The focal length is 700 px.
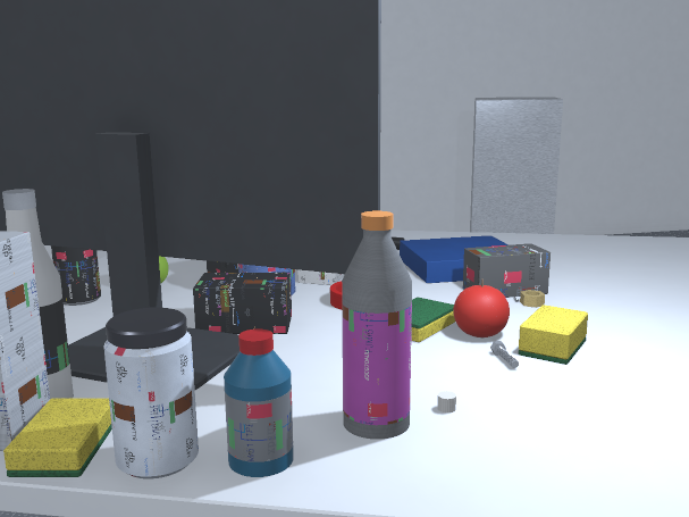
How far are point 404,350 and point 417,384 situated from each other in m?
0.143

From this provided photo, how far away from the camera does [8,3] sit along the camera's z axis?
0.825 m

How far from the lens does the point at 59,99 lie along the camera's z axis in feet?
2.728

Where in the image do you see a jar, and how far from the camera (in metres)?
(151, 392), 0.587 metres

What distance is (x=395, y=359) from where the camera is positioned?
26.02 inches

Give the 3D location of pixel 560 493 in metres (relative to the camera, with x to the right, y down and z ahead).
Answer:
(0.181, 0.197, 0.588)

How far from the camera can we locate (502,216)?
279.0 cm

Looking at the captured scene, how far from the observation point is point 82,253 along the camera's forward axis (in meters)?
1.064

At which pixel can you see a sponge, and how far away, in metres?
(59,439), 0.626 metres

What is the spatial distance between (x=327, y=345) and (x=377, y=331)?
0.272 meters

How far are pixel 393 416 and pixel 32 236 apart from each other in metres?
0.406

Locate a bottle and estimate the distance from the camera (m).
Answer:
(258, 408), 0.598 m

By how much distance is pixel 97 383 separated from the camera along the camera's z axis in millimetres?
805

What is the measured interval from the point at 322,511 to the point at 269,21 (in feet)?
1.562

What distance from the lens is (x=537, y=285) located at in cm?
111.2

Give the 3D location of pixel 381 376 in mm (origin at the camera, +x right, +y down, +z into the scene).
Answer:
(36, 112, 661)

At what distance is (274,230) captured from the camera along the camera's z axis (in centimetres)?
77.1
